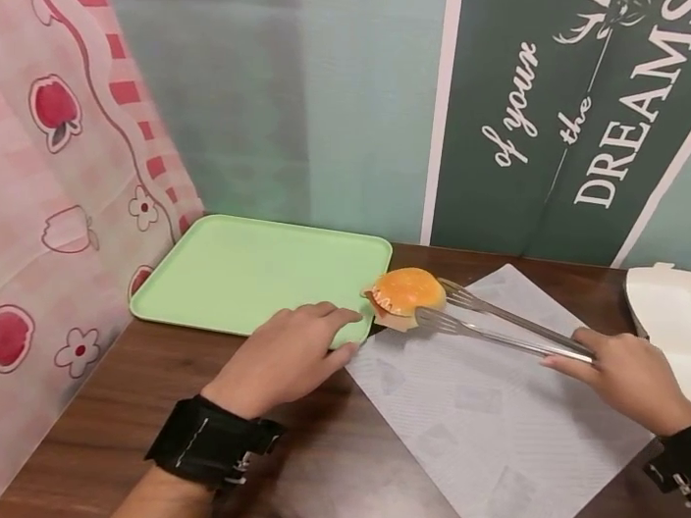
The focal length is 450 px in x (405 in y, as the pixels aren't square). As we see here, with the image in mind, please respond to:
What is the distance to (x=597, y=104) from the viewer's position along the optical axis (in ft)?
1.589

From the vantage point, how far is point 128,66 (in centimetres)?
54.9

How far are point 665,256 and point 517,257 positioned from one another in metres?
0.212

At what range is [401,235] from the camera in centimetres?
69.5

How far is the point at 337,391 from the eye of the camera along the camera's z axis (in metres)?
0.527

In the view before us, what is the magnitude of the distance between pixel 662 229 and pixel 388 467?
0.497 meters

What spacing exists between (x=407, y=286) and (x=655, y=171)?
35.8 centimetres

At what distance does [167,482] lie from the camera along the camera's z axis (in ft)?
1.146

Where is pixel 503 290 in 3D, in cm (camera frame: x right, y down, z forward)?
(23.0, 5.0, 63.1)

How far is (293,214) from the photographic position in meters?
0.711

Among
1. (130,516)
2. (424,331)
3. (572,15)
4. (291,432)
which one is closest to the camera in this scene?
(130,516)

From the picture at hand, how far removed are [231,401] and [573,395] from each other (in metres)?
0.384

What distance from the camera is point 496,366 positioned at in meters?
0.538

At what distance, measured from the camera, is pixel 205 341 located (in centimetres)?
59.9

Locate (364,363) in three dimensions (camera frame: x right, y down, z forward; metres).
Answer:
(0.024, 0.140, 0.552)

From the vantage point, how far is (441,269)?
2.237 ft

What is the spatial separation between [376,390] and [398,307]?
0.357 feet

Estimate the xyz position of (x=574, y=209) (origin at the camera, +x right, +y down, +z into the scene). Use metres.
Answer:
(0.321, -0.077, 0.594)

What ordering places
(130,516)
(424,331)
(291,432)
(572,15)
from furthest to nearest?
1. (424,331)
2. (291,432)
3. (572,15)
4. (130,516)

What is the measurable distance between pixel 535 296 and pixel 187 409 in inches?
17.92

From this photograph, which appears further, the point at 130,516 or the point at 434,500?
the point at 434,500

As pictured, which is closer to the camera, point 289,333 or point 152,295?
point 289,333

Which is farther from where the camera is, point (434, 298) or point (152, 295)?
point (152, 295)
